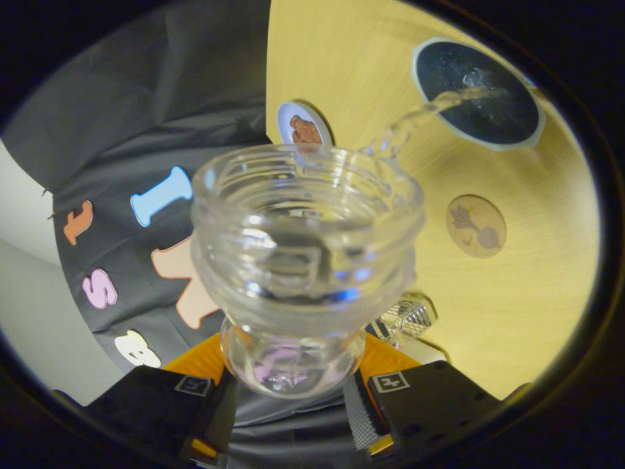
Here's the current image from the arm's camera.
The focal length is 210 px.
Query: Estimate the distance from the camera to the point at (112, 212). Write numbers in words.
Result: sixty-three centimetres
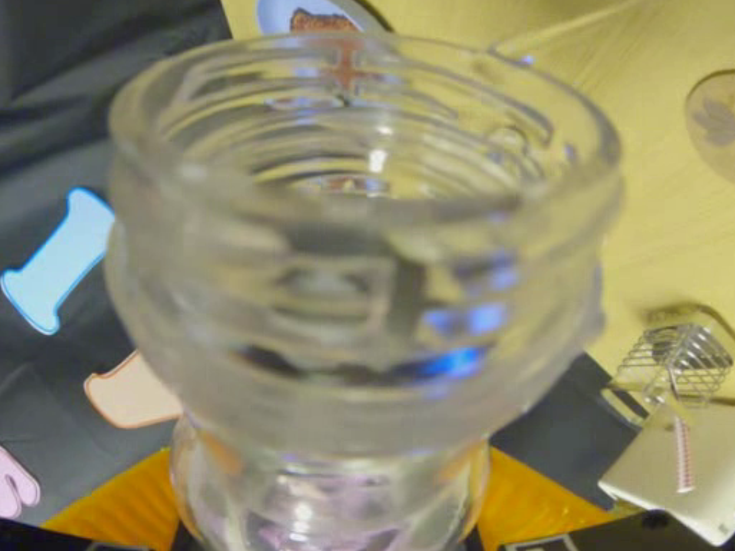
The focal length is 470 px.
Query: Estimate the distance from the camera to the point at (555, 477). Write numbers in words.
Result: seventy centimetres
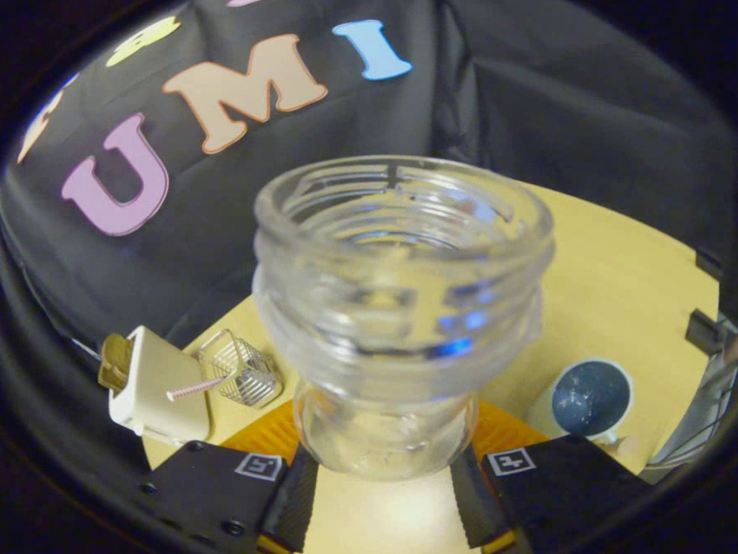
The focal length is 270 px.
Query: Estimate the distance from the camera to the point at (601, 267). Write numbers in words.
Result: thirty centimetres
